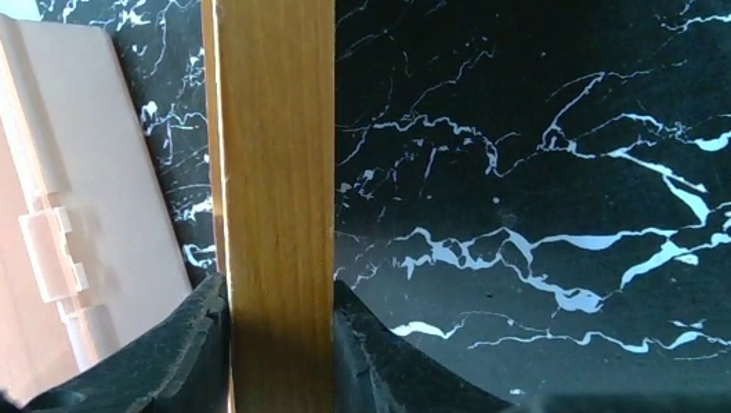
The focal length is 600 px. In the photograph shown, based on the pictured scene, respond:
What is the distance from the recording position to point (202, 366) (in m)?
0.091

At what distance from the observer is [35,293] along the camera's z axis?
416 millimetres

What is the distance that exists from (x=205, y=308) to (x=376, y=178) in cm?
23.7

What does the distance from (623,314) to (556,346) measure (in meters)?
0.037

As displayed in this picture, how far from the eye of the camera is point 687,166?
0.783 ft

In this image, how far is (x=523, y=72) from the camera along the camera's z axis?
0.901 ft

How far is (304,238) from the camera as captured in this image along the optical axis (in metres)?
0.115

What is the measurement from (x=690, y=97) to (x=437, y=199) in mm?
124

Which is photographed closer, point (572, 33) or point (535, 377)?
point (572, 33)

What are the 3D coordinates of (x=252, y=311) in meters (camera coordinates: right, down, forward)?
(-0.023, 0.021, 0.117)

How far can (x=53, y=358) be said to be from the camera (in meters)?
0.413

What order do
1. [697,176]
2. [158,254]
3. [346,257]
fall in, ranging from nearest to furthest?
1. [697,176]
2. [346,257]
3. [158,254]

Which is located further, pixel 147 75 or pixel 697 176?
pixel 147 75

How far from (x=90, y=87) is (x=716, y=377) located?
475mm

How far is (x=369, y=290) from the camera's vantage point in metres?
0.369

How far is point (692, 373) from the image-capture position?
0.828 ft

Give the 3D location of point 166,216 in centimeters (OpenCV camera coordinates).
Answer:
(-17.6, 0.9, 51.1)

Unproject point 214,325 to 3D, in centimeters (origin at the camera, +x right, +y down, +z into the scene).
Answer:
(-2.8, 2.2, 10.7)

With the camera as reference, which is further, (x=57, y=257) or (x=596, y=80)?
(x=57, y=257)

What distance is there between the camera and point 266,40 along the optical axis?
10.4 centimetres

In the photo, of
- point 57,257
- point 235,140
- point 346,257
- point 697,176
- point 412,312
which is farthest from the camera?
point 57,257

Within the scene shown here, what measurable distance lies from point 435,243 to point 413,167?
0.042 meters

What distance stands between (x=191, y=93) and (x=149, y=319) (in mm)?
187
